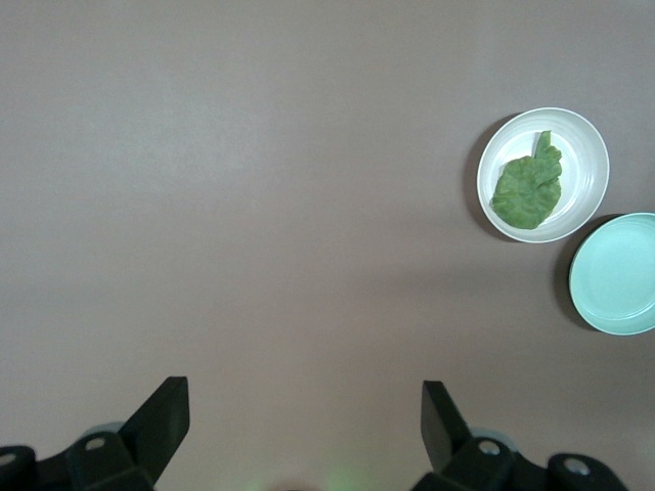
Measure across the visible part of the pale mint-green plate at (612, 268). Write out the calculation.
Physical size ≈ 18.6 cm
Opposite edges: (612, 220), (612, 333)
Apparent size = 333 - 220 = 113 px
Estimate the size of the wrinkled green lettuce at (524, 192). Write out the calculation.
Physical size ≈ 12.3 cm
Opposite edges: (500, 217), (560, 157)
Apparent size = √((560 - 500)² + (217 - 157)²) = 85 px
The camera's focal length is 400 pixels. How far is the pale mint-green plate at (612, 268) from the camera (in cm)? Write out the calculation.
Distance from the camera = focal length × physical size / apparent size = 400 × 18.6 / 113 = 65.8 cm
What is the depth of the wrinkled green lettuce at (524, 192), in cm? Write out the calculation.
Distance from the camera = focal length × physical size / apparent size = 400 × 12.3 / 85 = 57.9 cm
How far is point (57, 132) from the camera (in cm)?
57.4
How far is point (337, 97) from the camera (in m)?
0.576
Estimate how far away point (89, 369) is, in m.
0.643
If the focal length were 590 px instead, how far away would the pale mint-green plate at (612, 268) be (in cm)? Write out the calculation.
Distance from the camera = focal length × physical size / apparent size = 590 × 18.6 / 113 = 97.1 cm
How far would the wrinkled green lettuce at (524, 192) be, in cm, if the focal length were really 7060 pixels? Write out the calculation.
Distance from the camera = focal length × physical size / apparent size = 7060 × 12.3 / 85 = 1021.6 cm
